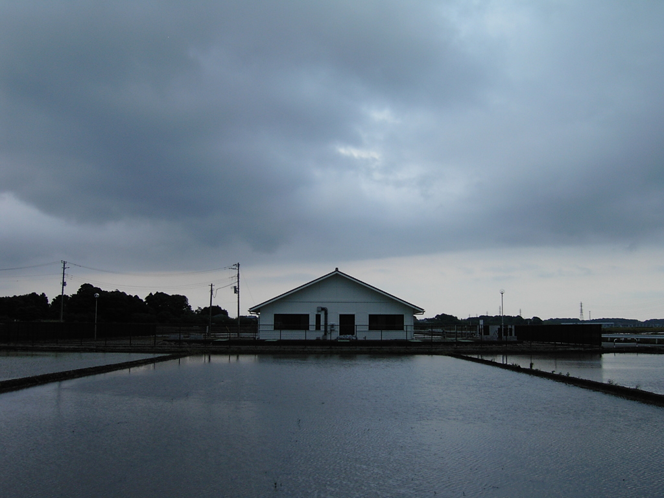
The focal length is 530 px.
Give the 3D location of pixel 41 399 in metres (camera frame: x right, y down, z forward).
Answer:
(-6.23, 3.22, 11.31)

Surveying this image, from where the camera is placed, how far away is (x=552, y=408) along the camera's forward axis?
10672 millimetres

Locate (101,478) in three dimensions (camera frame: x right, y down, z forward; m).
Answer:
(-2.61, 2.60, 5.97)

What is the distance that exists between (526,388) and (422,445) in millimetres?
7086

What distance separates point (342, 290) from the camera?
3409cm

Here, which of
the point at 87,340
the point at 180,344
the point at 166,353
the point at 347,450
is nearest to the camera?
the point at 347,450

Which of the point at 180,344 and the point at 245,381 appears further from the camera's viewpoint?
the point at 180,344

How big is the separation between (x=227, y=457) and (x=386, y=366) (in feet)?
42.0

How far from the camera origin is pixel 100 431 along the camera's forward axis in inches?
322

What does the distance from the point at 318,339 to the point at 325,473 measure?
87.0 feet

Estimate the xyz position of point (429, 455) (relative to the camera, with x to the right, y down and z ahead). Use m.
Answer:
(1.30, 2.76, 7.05)

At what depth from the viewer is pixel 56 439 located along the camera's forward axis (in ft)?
25.1

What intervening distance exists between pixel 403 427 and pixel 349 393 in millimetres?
3656

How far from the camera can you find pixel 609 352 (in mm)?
29547

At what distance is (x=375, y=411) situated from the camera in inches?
395

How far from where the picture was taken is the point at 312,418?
9234 millimetres

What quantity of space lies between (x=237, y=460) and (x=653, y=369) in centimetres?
1811

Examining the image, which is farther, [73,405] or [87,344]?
[87,344]

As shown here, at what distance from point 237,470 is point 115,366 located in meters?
13.1

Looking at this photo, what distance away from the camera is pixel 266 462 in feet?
21.8

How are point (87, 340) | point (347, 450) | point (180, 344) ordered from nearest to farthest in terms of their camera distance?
point (347, 450), point (180, 344), point (87, 340)

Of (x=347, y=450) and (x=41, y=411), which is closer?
(x=347, y=450)

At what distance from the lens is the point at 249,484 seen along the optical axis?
19.2 feet
